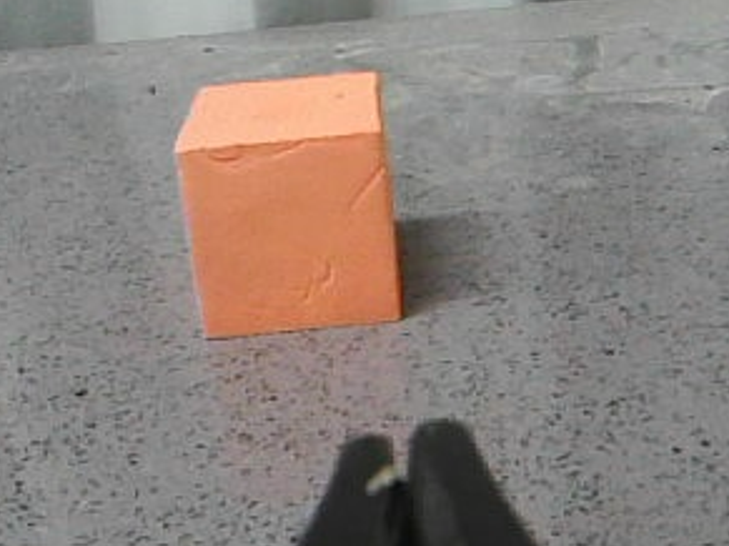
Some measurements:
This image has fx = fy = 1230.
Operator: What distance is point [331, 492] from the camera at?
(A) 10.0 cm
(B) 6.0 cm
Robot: (A) 10.0 cm
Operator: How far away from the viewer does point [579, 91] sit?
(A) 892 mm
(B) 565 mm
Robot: (B) 565 mm
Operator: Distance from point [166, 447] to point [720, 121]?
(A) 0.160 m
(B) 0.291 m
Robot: (B) 0.291 m
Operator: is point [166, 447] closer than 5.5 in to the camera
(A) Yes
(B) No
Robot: (B) No
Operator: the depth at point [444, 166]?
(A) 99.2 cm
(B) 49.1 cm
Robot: (B) 49.1 cm
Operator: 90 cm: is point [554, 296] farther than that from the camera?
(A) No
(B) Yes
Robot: (A) No
